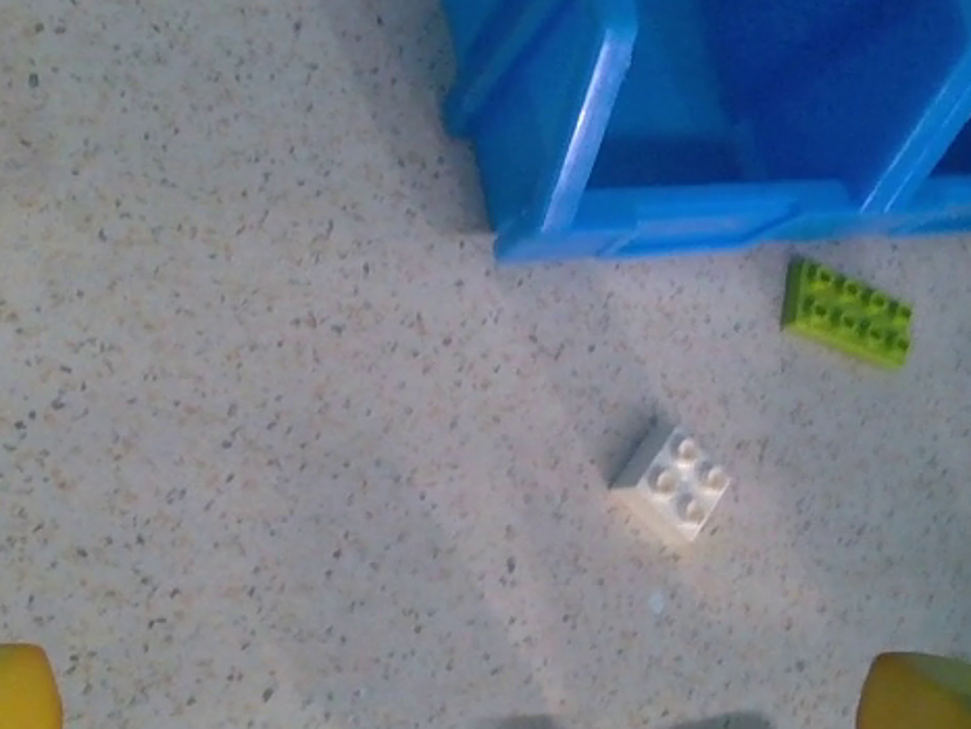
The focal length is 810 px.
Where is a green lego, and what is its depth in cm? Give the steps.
Location: (830, 309)
Opposite edges: (834, 346), (860, 282)
Apparent size = √((860 − 834)² + (346 − 282)²) = 69 px
Real size ≈ 3.2 cm
Depth = focal length × real size / apparent size = 810 × 3.2 / 69 = 37.6 cm
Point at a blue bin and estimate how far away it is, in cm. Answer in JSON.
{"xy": [696, 73], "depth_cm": 36.3}
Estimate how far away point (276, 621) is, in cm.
26.5
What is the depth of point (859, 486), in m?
0.359
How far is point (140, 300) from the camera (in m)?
0.267
